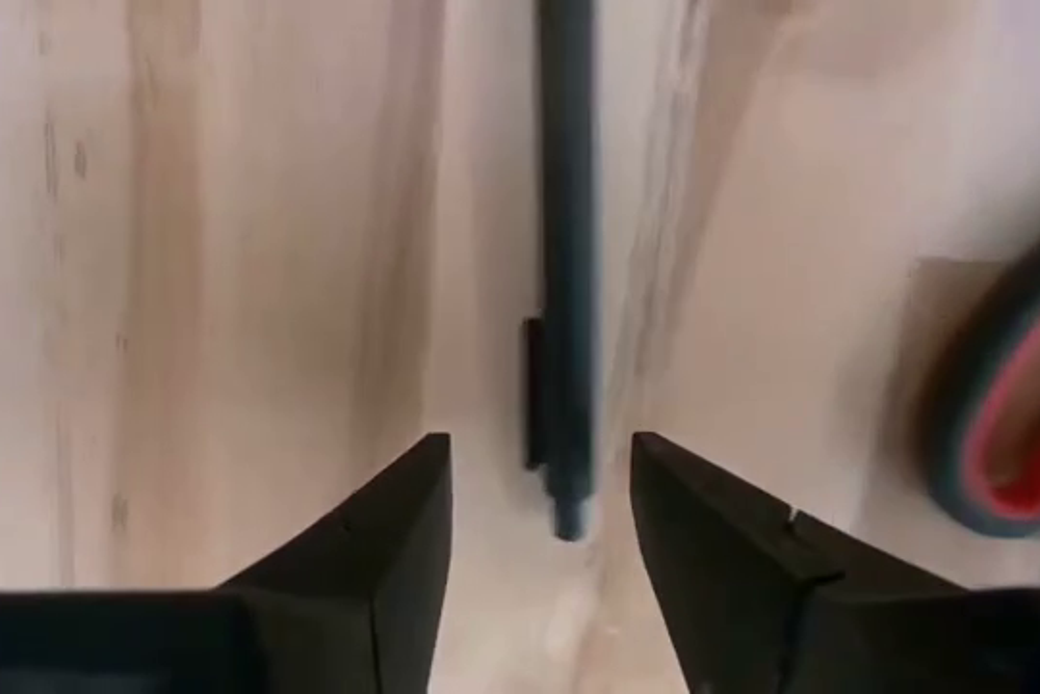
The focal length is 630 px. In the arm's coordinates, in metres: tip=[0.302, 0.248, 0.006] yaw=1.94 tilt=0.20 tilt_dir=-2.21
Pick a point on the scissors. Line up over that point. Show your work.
Scissors: pixel (1025, 504)
Going straight down, the gripper lands at: (553, 432)
Error right in the picture ≈ 0.088 m
Error up in the picture ≈ -0.011 m
Picture right, in the arm's axes = (cos(yaw), sin(yaw)) = (cos(1.94), sin(1.94)) = (-0.361, 0.933)
Picture up, in the arm's axes = (-sin(yaw), cos(yaw)) = (-0.933, -0.361)
Move = error right × picture right + error up × picture up = 0.088 × (-0.361, 0.933) + (-0.011) × (-0.933, -0.361) = (-0.022, 0.086) m
Goal = tip + move = (0.302, 0.248) + (-0.022, 0.086) = (0.280, 0.334) m
Length of the move = √((-0.022)² + 0.086²) = 0.089 m
Lined up to begin with (within 0.02 m)? 0.089 ≥ 0.02, so no
